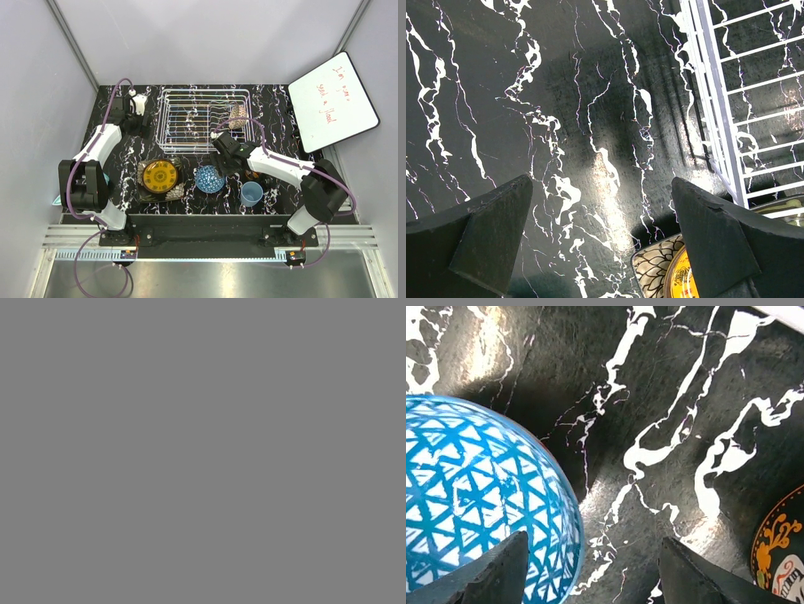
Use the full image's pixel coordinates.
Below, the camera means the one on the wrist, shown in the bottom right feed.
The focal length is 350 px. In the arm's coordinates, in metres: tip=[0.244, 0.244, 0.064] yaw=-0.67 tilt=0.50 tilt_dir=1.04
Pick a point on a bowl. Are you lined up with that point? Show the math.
Bowl: pixel (423, 495)
Going straight down, the gripper lands at: (599, 497)
Offset right in the picture ≈ -0.091 m
Offset up in the picture ≈ 0.009 m
Picture right, in the arm's axes = (cos(yaw), sin(yaw)) = (cos(-0.67), sin(-0.67)) = (0.784, -0.621)
Picture up, in the arm's axes = (-sin(yaw), cos(yaw)) = (0.621, 0.784)
Move = offset right × picture right + offset up × picture up = -0.091 × (0.784, -0.621) + 0.009 × (0.621, 0.784) = (-0.066, 0.064) m
Target = tip + move = (0.244, 0.244) + (-0.066, 0.064) = (0.178, 0.308) m
Distance to move = √((-0.066)² + 0.064²) = 0.092 m
Lined up (within 0.02 m)? 0.092 ≥ 0.02, so no
